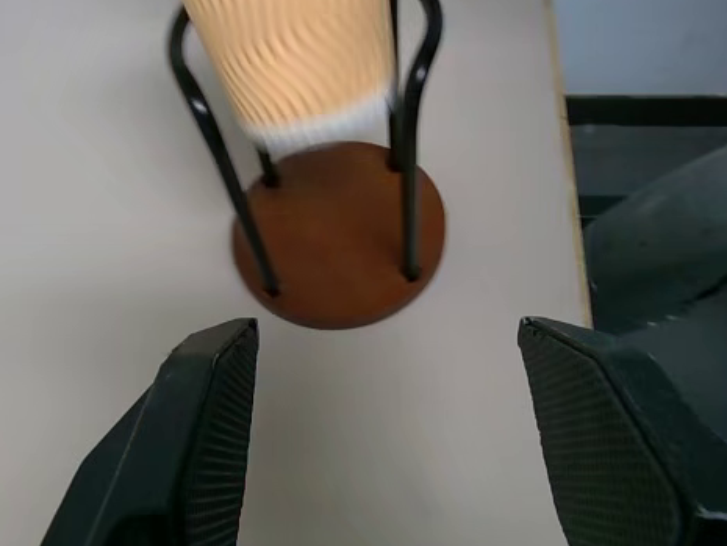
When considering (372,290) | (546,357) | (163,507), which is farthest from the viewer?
(372,290)

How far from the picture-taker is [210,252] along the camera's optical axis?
0.298 meters

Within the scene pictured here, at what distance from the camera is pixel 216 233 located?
30.2 cm

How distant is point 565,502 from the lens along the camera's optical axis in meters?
0.086

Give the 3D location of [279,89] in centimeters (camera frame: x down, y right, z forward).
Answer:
(-5.5, -2.6, 18.6)

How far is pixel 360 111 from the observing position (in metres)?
0.199

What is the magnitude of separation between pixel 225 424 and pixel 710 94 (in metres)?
1.038

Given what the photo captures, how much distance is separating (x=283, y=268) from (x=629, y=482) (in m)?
0.227

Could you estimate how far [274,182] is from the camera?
300mm

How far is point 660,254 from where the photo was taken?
39.6 centimetres

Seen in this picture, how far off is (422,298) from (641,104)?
0.820m

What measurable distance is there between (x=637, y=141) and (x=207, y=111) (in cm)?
92.1

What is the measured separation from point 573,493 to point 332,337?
19.7cm

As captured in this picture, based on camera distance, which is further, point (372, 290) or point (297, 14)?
point (372, 290)

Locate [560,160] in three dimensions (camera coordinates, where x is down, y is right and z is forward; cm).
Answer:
(-5.6, 9.8, 31.6)

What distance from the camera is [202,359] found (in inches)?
3.02

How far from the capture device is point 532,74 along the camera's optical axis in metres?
0.338

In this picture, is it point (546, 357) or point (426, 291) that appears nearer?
point (546, 357)

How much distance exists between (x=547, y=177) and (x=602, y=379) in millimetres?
251

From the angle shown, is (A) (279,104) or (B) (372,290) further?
(B) (372,290)

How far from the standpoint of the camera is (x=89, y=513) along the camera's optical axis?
0.059 meters

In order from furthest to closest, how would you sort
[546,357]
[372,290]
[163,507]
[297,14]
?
[372,290] > [297,14] > [546,357] > [163,507]

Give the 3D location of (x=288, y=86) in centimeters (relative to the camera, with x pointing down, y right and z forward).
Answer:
(-5.6, -2.3, 18.5)
